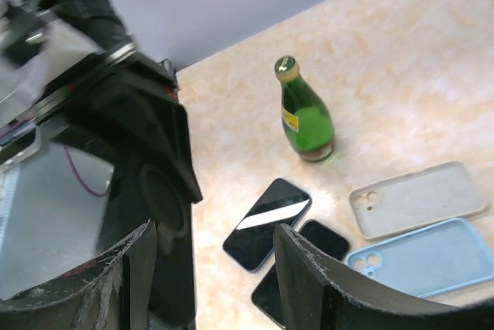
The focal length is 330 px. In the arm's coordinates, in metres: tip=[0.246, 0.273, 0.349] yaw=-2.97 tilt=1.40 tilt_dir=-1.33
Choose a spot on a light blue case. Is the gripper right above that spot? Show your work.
Light blue case: pixel (437, 259)
Going straight down, the gripper lands at: (315, 323)
Offset right in the image ≈ 0.154 m
Offset up in the image ≈ 0.062 m
Image right, in the arm's axes = (cos(yaw), sin(yaw)) = (cos(-2.97), sin(-2.97)) = (-0.985, -0.171)
Image up, in the arm's axes = (-sin(yaw), cos(yaw)) = (0.171, -0.985)
Move = offset right × image right + offset up × image up = 0.154 × (-0.985, -0.171) + 0.062 × (0.171, -0.985) = (-0.141, -0.087) m
New position = tip + move = (0.246, 0.273) + (-0.141, -0.087) = (0.105, 0.186) m
Distance to move = √((-0.141)² + (-0.087)²) = 0.166 m
Lined up (within 0.02 m)? 0.166 ≥ 0.02, so no
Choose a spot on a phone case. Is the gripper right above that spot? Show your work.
Phone case: pixel (416, 200)
Going straight down, the gripper lands at: (315, 323)
Offset right in the image ≈ 0.151 m
Offset up in the image ≈ 0.141 m
Image right, in the arm's axes = (cos(yaw), sin(yaw)) = (cos(-2.97), sin(-2.97)) = (-0.985, -0.171)
Image up, in the arm's axes = (-sin(yaw), cos(yaw)) = (0.171, -0.985)
Move = offset right × image right + offset up × image up = 0.151 × (-0.985, -0.171) + 0.141 × (0.171, -0.985) = (-0.125, -0.165) m
New position = tip + move = (0.246, 0.273) + (-0.125, -0.165) = (0.121, 0.108) m
Distance to move = √((-0.125)² + (-0.165)²) = 0.207 m
Lined up (within 0.02 m)? 0.207 ≥ 0.02, so no
